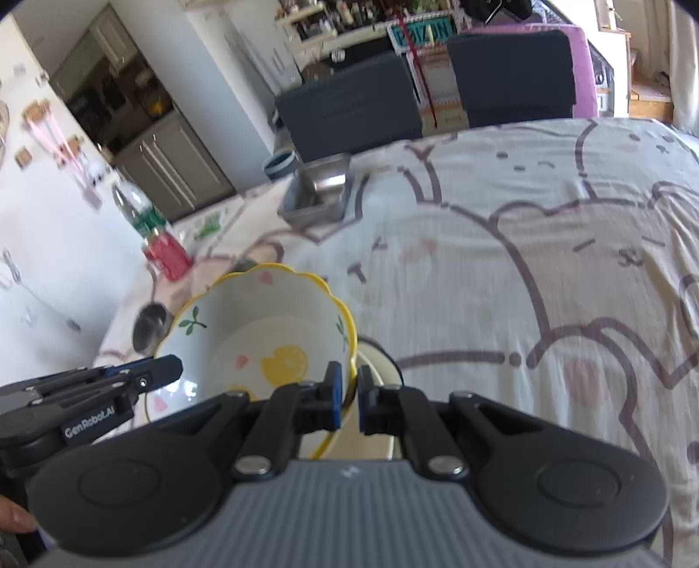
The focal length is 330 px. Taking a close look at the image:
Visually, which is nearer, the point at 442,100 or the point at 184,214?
the point at 442,100

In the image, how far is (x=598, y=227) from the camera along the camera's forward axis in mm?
293

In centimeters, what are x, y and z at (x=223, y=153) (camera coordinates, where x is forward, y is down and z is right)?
(207.7, -104.5, -91.8)

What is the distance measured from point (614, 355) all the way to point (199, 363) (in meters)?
0.337

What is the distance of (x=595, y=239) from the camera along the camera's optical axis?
11.29 inches

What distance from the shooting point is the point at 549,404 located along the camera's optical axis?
221 millimetres

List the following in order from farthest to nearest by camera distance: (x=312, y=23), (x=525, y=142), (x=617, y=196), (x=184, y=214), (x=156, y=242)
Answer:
(x=184, y=214) → (x=312, y=23) → (x=156, y=242) → (x=525, y=142) → (x=617, y=196)

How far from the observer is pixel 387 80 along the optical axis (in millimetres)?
747

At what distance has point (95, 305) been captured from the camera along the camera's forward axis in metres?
0.886

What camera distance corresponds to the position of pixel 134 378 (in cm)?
16.1

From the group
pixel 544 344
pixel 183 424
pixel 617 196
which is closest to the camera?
pixel 183 424

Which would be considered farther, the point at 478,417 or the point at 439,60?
the point at 439,60

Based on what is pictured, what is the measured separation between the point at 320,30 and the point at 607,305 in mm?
2064

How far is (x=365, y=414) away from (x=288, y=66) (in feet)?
8.581

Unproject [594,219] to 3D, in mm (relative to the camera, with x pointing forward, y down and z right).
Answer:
(300, -93, 294)

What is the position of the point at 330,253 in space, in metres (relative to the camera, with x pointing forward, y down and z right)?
(0.431, -0.058, -0.025)

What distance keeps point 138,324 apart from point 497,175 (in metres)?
0.597

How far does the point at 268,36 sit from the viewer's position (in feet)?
5.745

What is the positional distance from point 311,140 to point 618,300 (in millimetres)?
891

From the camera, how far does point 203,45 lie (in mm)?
1395

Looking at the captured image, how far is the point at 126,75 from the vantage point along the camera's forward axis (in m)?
1.604

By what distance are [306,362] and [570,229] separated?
0.328 meters

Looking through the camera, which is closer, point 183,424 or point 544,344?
point 183,424
